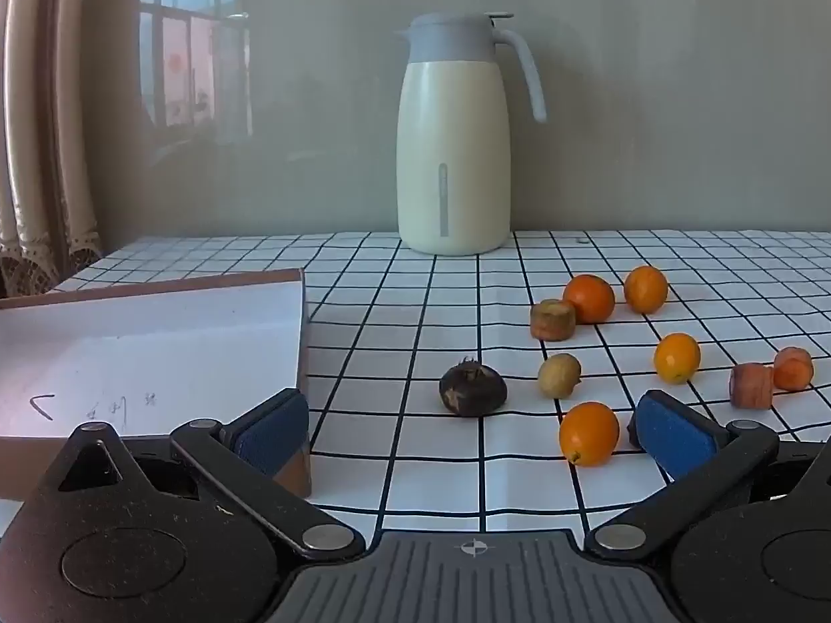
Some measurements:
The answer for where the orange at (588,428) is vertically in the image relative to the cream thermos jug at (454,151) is down.
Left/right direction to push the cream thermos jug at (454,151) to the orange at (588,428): right.
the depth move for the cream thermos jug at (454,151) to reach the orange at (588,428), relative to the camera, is closer
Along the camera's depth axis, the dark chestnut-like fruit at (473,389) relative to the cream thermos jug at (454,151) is closer.
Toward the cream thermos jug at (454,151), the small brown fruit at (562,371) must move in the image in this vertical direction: up.
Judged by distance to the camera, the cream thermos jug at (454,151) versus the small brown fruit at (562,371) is farther.
